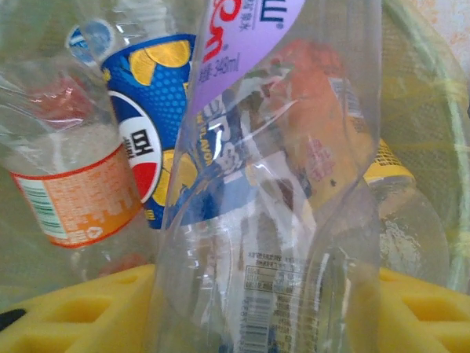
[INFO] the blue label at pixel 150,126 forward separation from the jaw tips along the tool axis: 5.1 cm
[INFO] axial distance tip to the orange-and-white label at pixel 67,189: 4.8 cm
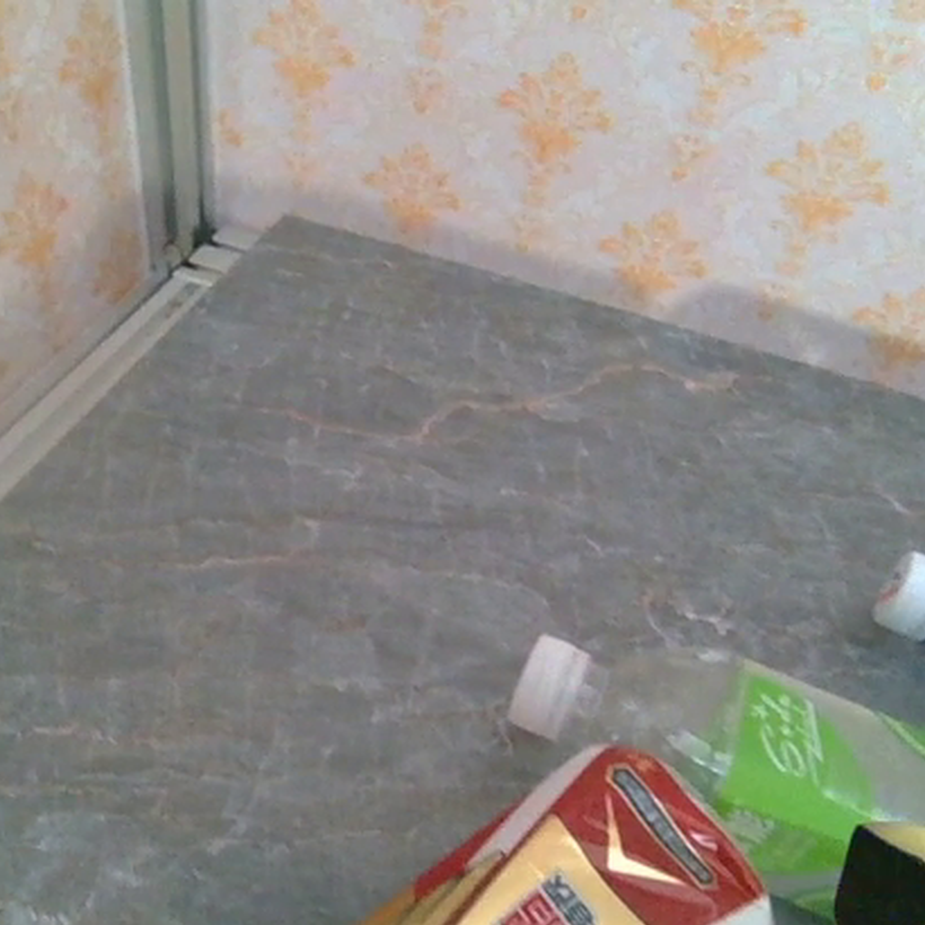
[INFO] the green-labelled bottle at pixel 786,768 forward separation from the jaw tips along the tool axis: 13.4 cm
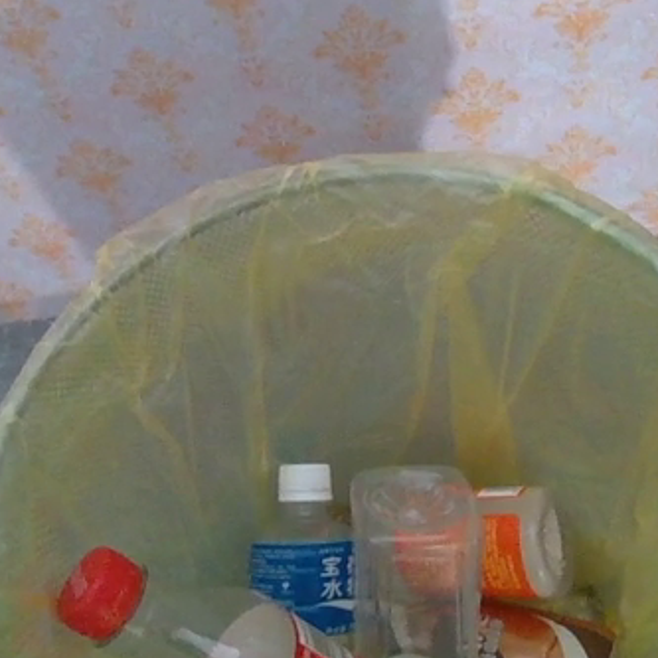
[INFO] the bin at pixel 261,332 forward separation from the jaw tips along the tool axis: 25.4 cm
